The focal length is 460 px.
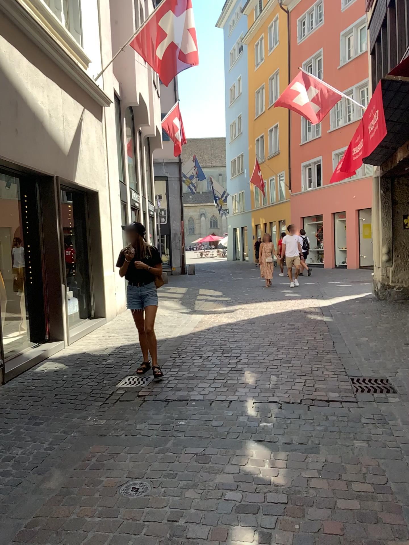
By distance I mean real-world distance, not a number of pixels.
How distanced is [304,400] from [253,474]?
1358 millimetres

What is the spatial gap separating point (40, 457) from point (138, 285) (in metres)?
2.15

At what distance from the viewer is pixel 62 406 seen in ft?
13.0

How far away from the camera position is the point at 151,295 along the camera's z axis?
4.91 meters

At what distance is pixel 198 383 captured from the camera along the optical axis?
4449 millimetres

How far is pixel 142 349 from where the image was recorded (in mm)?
4859

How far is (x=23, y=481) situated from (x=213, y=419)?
1.41 m

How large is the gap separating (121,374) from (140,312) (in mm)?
681

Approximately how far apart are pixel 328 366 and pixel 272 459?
2215 millimetres

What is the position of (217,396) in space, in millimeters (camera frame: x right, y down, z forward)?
(107, 1122, 4078)

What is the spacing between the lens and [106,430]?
3459 mm

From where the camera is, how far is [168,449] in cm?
308

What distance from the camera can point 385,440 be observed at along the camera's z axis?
3100 millimetres

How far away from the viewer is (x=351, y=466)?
2.75 meters

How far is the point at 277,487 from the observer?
253cm

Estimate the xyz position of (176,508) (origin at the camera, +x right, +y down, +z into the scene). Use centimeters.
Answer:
(-15, 124, 237)

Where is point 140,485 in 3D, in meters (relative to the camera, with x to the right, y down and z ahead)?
(-0.37, 1.24, 2.63)
